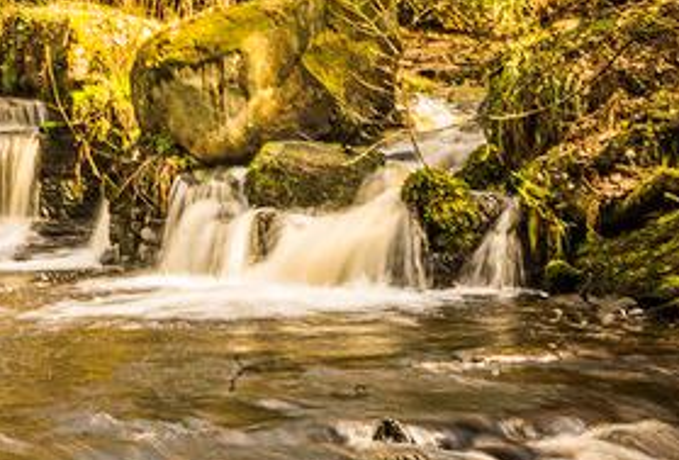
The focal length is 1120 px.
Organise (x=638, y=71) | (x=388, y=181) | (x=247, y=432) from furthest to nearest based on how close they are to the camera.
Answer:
(x=388, y=181) > (x=638, y=71) > (x=247, y=432)

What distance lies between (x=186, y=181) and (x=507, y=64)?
1.54m

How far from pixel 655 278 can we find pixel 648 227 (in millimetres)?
183

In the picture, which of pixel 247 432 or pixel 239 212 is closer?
pixel 247 432

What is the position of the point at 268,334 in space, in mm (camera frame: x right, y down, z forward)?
(-253, 375, 4018)

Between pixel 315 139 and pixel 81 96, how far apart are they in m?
1.20

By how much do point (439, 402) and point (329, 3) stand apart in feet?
5.91

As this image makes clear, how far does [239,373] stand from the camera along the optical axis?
368 centimetres

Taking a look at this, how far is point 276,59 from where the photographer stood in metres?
4.95

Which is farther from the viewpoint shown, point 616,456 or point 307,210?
point 307,210

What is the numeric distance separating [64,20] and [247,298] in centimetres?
139

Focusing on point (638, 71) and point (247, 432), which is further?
point (638, 71)

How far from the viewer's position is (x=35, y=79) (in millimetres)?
4700

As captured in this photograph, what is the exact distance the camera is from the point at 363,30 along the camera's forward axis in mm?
4557

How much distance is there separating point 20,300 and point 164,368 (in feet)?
2.78

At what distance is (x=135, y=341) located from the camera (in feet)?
12.7

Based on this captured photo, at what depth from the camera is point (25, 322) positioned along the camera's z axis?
3.99 meters

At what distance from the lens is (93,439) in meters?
3.25

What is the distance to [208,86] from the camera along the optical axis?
516 cm

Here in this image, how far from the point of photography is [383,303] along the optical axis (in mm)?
4323

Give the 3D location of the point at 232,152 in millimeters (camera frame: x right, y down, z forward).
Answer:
(-496, -359, 5198)

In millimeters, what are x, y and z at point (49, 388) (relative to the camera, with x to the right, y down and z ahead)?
(-934, 510, 3534)

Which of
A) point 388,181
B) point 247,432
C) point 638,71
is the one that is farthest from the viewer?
point 388,181
